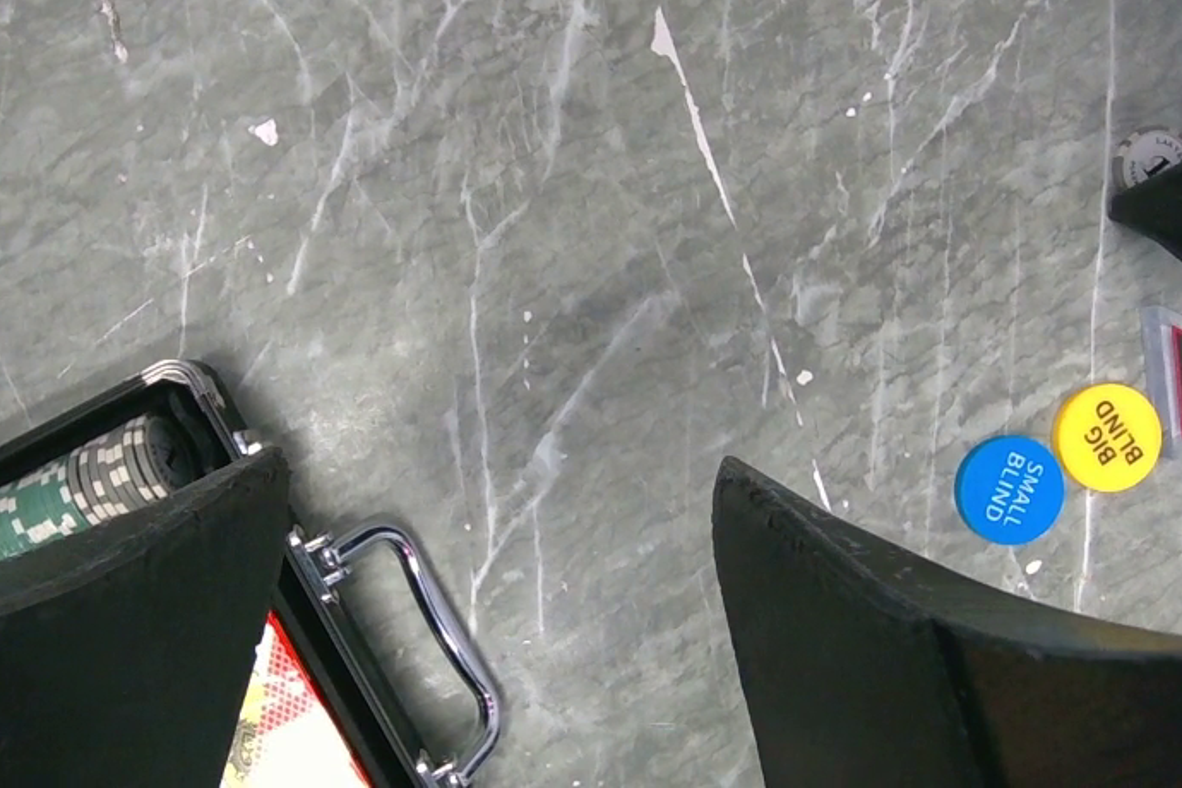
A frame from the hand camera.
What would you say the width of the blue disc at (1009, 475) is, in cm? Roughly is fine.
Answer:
5 cm
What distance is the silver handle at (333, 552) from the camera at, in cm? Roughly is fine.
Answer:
The silver handle at (333, 552) sits about 29 cm away.
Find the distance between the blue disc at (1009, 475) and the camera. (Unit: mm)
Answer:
335 mm or so.
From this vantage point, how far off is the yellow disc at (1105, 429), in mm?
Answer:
Roughly 338 mm.
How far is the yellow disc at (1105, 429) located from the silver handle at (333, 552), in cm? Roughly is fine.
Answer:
Looks like 35 cm.
